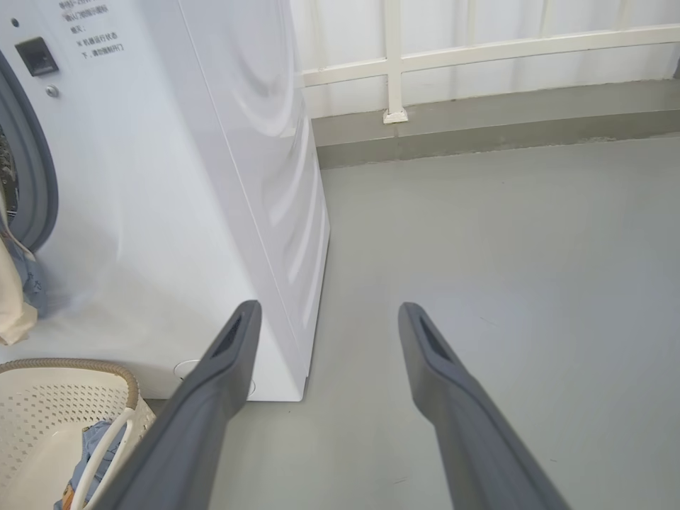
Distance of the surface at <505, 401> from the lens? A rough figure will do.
~18 inches.
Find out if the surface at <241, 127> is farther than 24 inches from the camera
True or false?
False.
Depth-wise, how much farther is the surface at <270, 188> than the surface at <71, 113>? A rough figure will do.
~6 inches.
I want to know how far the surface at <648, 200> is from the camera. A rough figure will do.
~28 inches.
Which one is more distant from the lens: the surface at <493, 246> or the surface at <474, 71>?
The surface at <474, 71>.
